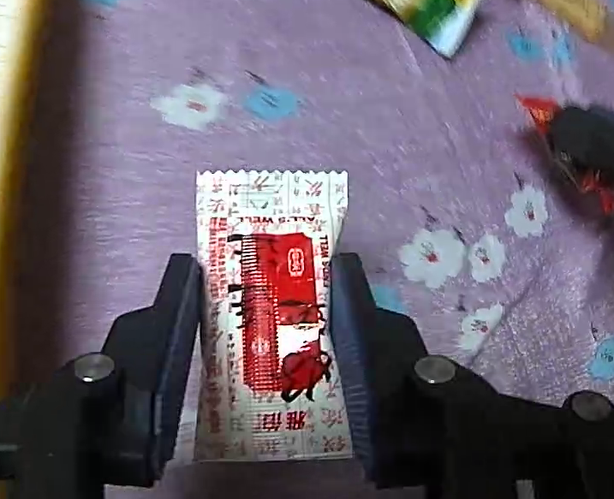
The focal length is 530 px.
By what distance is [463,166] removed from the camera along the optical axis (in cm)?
20.6

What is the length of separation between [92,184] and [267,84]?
8.1 cm

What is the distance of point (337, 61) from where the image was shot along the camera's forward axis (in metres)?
0.22

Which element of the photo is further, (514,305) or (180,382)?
(514,305)

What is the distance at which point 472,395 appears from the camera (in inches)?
3.17

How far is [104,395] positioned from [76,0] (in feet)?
0.65

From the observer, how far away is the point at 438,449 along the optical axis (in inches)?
2.80

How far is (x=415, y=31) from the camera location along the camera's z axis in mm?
235

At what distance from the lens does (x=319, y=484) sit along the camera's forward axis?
0.14m

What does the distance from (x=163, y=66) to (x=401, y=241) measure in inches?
4.54

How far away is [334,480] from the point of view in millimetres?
146

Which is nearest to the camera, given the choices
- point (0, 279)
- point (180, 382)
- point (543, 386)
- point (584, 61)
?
point (180, 382)

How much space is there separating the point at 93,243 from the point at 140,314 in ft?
0.24

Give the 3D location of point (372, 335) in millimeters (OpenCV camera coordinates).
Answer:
(12, 17, 98)

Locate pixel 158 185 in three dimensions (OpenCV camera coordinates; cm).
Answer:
(-5.1, -2.1, 17.5)

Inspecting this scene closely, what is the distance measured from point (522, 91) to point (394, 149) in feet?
0.28

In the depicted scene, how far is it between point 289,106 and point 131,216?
0.252ft

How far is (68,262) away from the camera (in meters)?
0.16

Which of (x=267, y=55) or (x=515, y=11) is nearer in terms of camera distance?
(x=267, y=55)

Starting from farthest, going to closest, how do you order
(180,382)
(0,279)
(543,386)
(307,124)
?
(307,124), (543,386), (0,279), (180,382)

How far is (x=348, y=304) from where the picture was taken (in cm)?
10.7

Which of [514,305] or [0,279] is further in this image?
[514,305]

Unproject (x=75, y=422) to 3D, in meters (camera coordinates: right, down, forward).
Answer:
(-0.032, 0.026, 0.068)
